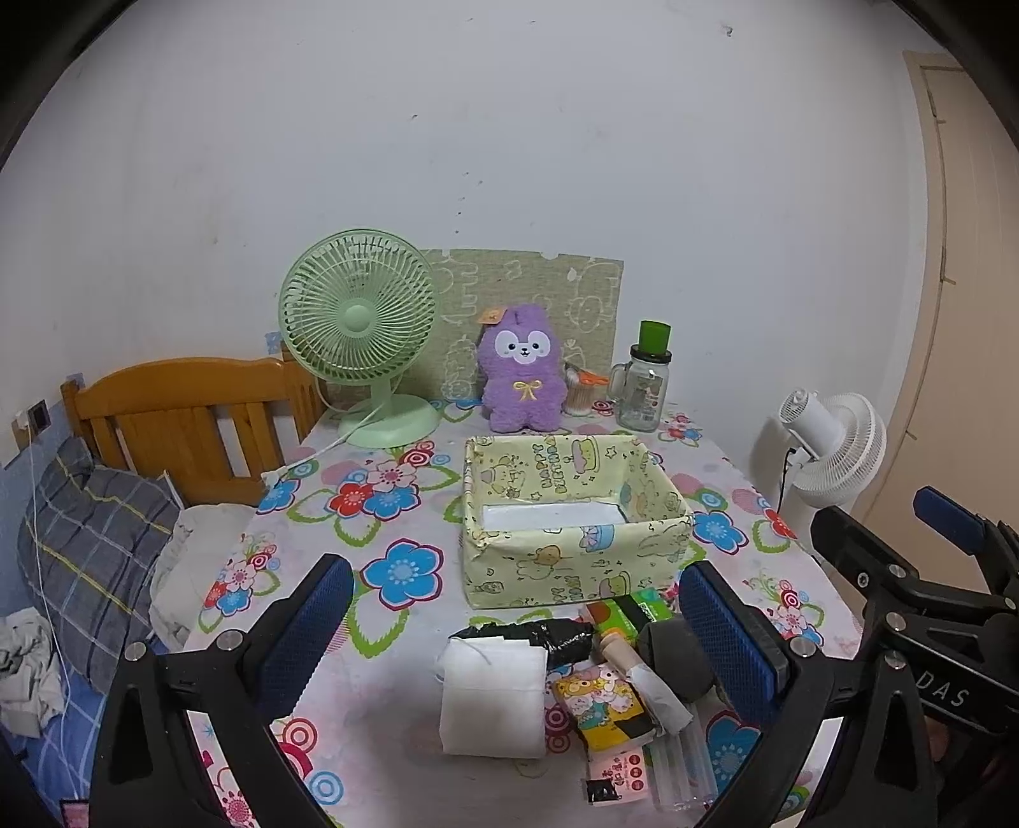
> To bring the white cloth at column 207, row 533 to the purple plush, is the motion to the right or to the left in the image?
right
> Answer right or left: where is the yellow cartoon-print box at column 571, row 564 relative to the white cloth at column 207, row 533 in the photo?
right
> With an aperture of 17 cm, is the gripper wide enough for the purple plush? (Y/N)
Y
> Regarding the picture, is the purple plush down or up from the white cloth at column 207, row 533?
up
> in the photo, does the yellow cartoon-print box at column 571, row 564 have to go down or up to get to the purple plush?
up
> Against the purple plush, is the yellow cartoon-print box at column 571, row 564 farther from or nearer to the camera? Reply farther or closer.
closer
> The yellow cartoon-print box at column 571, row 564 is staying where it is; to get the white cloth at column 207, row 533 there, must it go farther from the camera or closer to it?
closer
